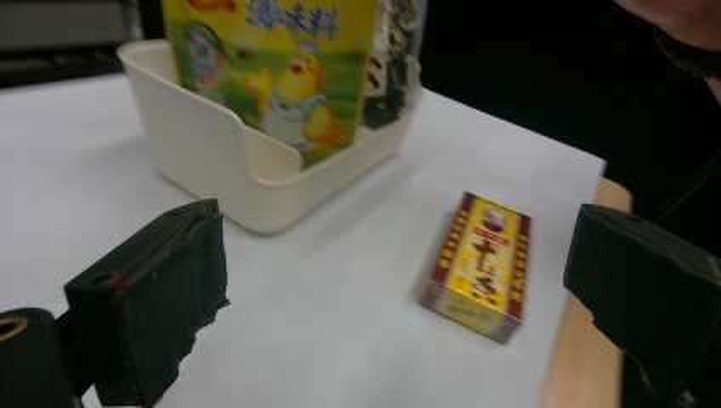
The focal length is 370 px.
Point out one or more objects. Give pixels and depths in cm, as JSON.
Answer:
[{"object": "small flat yellow-and-red carton", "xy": [480, 260], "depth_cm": 24.6}, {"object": "bin", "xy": [211, 153], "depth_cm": 22.7}]

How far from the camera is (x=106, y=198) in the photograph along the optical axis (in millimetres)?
259

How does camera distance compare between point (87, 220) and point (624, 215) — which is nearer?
point (624, 215)

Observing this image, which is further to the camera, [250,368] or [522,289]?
[522,289]

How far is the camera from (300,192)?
0.248m

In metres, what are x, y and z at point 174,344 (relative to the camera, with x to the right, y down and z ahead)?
(-0.033, 0.025, 0.064)

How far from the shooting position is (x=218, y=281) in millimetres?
79

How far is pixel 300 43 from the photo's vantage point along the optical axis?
0.241m

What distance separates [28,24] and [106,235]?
1.620m

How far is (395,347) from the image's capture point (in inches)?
8.24

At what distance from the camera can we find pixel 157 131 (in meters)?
0.251

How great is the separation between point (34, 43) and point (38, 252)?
164.1cm

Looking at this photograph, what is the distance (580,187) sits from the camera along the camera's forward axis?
0.422 m

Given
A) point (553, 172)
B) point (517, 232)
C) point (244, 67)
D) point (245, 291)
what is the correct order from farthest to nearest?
point (553, 172) → point (517, 232) → point (244, 67) → point (245, 291)

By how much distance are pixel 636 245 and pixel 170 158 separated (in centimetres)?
27.1

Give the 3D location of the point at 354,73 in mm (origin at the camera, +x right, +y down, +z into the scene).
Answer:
(-4, -88, 247)

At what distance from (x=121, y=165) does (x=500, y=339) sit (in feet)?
0.998

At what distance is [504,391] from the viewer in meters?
0.200
